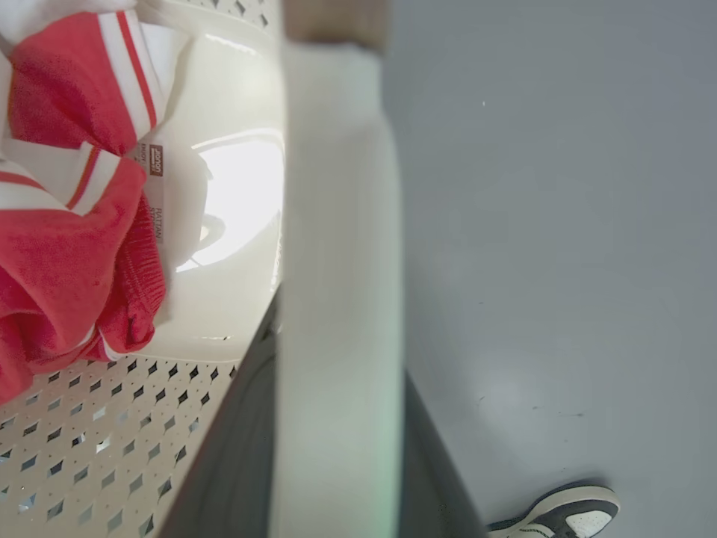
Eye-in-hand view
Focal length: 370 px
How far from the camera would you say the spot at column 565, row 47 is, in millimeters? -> ~337 mm.
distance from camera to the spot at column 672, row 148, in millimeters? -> ~366 mm.
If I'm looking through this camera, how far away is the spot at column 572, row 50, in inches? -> ~13.3 in.
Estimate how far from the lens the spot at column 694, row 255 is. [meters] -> ~0.403 m.
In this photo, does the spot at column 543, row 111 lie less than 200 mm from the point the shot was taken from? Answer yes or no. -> No.
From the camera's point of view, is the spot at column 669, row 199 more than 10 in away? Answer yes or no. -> Yes.
